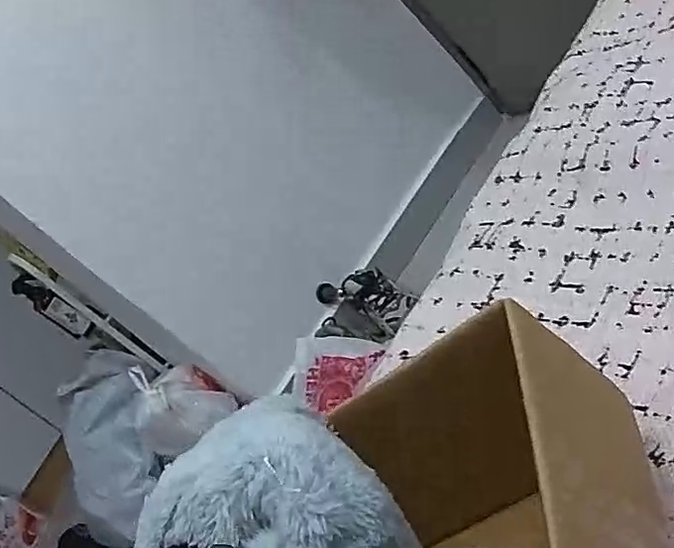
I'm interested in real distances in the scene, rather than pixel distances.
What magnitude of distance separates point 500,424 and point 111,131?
1167 mm

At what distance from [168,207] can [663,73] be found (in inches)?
41.31

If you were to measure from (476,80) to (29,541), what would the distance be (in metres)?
1.88

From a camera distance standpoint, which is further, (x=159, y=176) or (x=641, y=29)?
(x=159, y=176)

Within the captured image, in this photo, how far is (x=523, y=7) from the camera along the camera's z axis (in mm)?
1448

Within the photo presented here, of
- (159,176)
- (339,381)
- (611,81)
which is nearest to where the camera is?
(611,81)

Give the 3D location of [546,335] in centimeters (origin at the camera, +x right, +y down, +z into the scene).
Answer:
(7.1, 2.0, 24.4)

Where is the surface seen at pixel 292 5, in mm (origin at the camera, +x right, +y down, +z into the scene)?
(-92, -568, 1486)

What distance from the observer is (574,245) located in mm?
404

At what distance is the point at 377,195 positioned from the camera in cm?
157.6

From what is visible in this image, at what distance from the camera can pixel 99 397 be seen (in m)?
1.49

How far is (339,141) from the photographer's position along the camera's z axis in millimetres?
1534

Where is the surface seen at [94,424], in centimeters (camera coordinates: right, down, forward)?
(-51.1, 30.5, 147.3)

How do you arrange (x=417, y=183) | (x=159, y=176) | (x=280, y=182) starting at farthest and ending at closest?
(x=417, y=183) → (x=280, y=182) → (x=159, y=176)

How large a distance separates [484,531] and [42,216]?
111.8 cm

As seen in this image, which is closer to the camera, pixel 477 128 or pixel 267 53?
pixel 267 53

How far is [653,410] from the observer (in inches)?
11.37

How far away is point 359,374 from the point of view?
1.19 metres

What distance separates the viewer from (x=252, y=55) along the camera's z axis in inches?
56.68

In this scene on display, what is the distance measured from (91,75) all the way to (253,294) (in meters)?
0.52

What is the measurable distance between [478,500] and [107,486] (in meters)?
1.31

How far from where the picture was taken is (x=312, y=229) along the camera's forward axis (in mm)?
1497
